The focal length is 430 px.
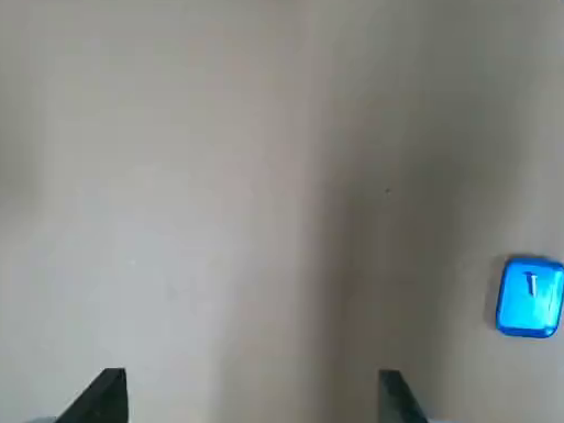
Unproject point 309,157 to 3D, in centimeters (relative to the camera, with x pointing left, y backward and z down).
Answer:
(-3.6, -56.1, -6.9)

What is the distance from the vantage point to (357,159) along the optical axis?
56.4 cm

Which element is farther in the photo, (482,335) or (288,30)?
(482,335)

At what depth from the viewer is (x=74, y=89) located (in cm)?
54.2

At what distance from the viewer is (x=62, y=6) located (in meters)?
0.54

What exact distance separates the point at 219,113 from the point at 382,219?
0.830 ft

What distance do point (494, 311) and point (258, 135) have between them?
40.3 cm

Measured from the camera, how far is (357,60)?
558mm

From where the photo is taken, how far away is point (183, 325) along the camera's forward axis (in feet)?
1.85

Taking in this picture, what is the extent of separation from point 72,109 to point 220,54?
200 millimetres

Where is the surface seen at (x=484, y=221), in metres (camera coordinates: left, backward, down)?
(-0.273, -0.577, 0.014)

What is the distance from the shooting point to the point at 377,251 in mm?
572

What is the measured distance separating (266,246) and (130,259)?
181mm

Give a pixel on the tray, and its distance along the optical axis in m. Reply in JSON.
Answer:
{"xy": [531, 296], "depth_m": 0.568}

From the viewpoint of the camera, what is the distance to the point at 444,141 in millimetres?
569

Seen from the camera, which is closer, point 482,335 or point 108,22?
point 108,22

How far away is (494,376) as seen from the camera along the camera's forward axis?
23.24 inches
